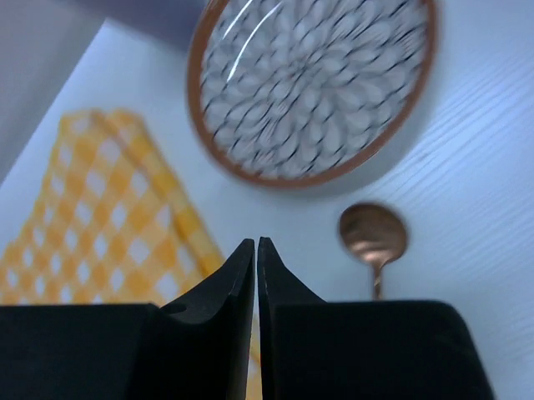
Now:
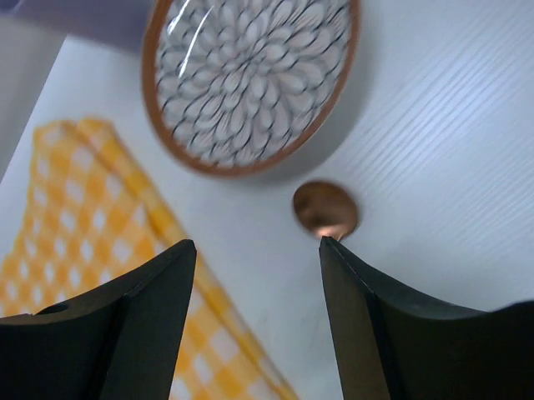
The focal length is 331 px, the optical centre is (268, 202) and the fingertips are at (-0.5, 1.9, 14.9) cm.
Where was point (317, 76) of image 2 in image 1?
[377, 95]
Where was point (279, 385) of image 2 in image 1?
out of view
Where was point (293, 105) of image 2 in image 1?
[348, 121]
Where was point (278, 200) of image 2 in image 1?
[322, 217]
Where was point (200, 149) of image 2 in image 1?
[242, 156]
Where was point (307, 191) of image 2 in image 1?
[357, 212]
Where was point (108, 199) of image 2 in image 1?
[131, 196]
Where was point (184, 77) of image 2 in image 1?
[231, 81]
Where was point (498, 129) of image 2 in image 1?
out of view
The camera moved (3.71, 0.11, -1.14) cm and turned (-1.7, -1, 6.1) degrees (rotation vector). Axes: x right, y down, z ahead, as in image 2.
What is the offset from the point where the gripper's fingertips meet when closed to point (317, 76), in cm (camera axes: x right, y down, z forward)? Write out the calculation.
Same point in image 1: (377, 95)
Lens distortion: small
Corrected for the turn = (377, 95) rotated by (1.7, 1, -6.1) degrees = (372, 72)
Parallax in x = 372 − 317 = 55 px
Pixels from centre = 372 − 268 = 104 px
Depth = (focal length × move right − pixels from centre × move ahead) ÷ parallax = (331 × 3.71 − 104 × (-1.14)) ÷ 55 = (1228.01 − (-118.56)) ÷ 55 = 1346.57 ÷ 55 = 24.5 cm
Right of the camera = (x − centre x) × depth ÷ focal length = (317 − 268) × 24.5 ÷ 331 = 3.6 cm
Down from the camera = (y − centre y) × depth ÷ focal length = (76 − 202) × 24.5 ÷ 331 = -9.3 cm
From the fingertips = (right, down, depth) − fingertips = (3.6, -9.3, 24.5) − (-0.5, 1.9, 14.9) = (4.1, -11.2, 9.6) cm
Is that point where the fingertips would close? no
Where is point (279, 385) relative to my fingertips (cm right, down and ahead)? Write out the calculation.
Same point in image 1: out of view, so can't triangulate
Depth ≈ 27.2 cm
Right of the camera ≈ 0.9 cm
Down from the camera ≈ 15.2 cm
From the fingertips = (right, down, depth) − fingertips = (0.9, 15.2, 27.2) − (-0.5, 1.9, 14.9) = (1.4, 13.3, 12.3) cm
Is that point where the fingertips would close? no
